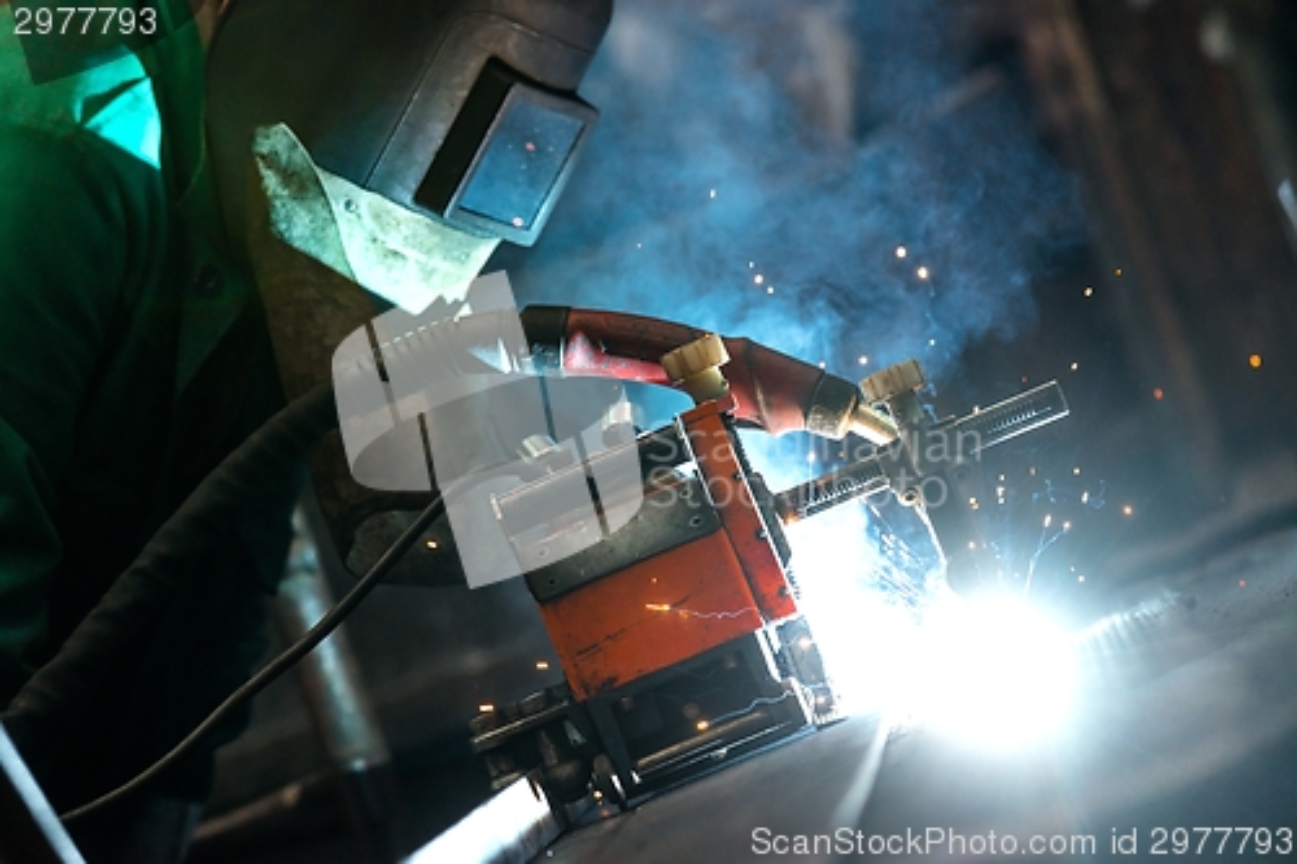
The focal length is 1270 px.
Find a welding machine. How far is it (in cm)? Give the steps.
Position in the image: (706, 566)
Opposite edges: (499, 784), (904, 364)
Size in the image = √((904 - 499)² + (784 - 364)²) = 583 px
Real size ≈ 42.6 cm
Distance from the camera = focal length × real size / size in the image = 1270 × 42.6 / 583 = 92.8 cm
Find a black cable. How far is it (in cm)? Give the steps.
Position in the image: (276, 662)
Opposite edges: (66, 823), (444, 509)
Size in the image = √((444 - 66)² + (823 - 509)²) = 491 px
Real size ≈ 32.0 cm
Distance from the camera = focal length × real size / size in the image = 1270 × 32.0 / 491 = 82.8 cm
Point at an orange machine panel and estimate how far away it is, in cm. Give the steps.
Position in the image: (652, 616)
Opposite edges: (559, 652), (743, 577)
Size in the image = √((743 - 559)² + (652 - 577)²) = 199 px
Real size ≈ 14.4 cm
Distance from the camera = focal length × real size / size in the image = 1270 × 14.4 / 199 = 91.9 cm
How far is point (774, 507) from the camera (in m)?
0.943
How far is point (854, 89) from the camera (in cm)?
131.7
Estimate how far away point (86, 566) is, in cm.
96.7
